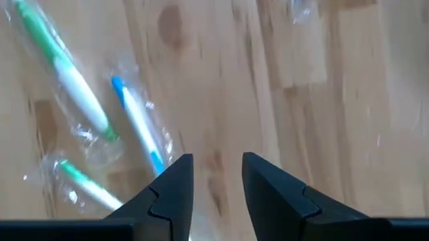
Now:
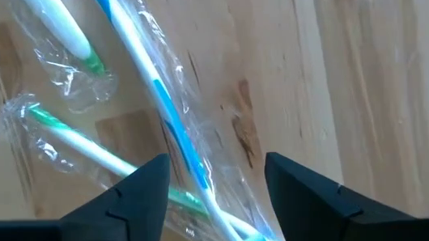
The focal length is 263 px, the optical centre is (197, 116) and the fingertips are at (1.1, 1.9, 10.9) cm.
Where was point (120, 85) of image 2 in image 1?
[126, 150]
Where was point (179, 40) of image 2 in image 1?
[172, 121]
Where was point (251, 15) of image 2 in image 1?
[225, 105]
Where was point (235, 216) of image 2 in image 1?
out of view
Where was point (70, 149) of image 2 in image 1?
[87, 194]
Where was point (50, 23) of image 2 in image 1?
[81, 105]
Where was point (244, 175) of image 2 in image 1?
[215, 223]
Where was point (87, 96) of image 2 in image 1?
[103, 156]
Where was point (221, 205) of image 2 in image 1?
out of view
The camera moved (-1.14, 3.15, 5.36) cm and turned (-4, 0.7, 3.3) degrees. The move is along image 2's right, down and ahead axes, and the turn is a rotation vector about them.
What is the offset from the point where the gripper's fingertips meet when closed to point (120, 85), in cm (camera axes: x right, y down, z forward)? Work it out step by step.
In image 1: (126, 150)
Lens distortion: small
With the camera's turn undone = (126, 150) rotated by (4, -0.7, -3.3) degrees = (125, 136)
Parallax in y = 136 - 85 = 51 px
Pixels from centre = 136 - 116 = 20 px
Depth = (focal length · move down - pixels from centre · move ahead) / parallax = (263 · 3.15 - 20 · 5.36) / 51 = (828.45 - 107.2) / 51 = 721.25 / 51 = 14.1 cm
Right of the camera = (x - centre x) · depth / focal length = (120 - 197) · 14.1 / 263 = -4.1 cm
Down from the camera = (y - centre y) · depth / focal length = (85 - 116) · 14.1 / 263 = -1.7 cm
From the fingertips = (right, down, depth) - fingertips = (-4.1, -1.7, 14.1) - (1.1, 1.9, 10.9) = (-5.2, -3.6, 3.2) cm
Between the fingers? no
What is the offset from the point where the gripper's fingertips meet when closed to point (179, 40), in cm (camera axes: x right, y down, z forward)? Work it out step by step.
In image 1: (172, 121)
Lens distortion: small
With the camera's turn undone = (172, 121) rotated by (4, -0.7, -3.3) degrees = (169, 104)
Parallax in y = 104 - 40 = 64 px
Pixels from centre = 104 - 116 = -12 px
Depth = (focal length · move down - pixels from centre · move ahead) / parallax = (263 · 3.15 - (-12) · 5.36) / 64 = (828.45 - (-64.32)) / 64 = 892.77 / 64 = 13.9 cm
Right of the camera = (x - centre x) · depth / focal length = (179 - 197) · 13.9 / 263 = -1.0 cm
Down from the camera = (y - centre y) · depth / focal length = (40 - 116) · 13.9 / 263 = -4.0 cm
From the fingertips = (right, down, depth) - fingertips = (-1.0, -4.0, 13.9) - (1.1, 1.9, 10.9) = (-2.1, -5.9, 3.0) cm
Between the fingers? no
